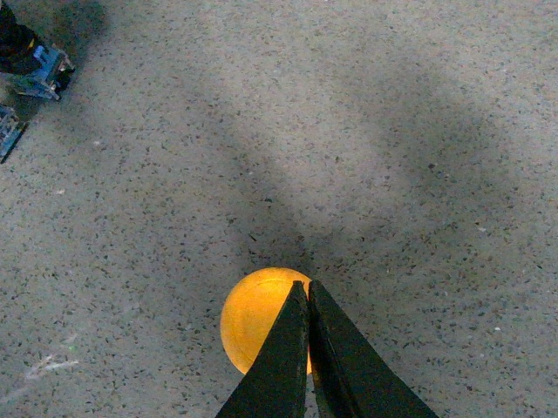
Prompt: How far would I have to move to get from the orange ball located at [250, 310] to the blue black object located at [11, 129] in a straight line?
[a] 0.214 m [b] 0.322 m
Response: [a]

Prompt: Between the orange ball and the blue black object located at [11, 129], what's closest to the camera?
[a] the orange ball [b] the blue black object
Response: [a]

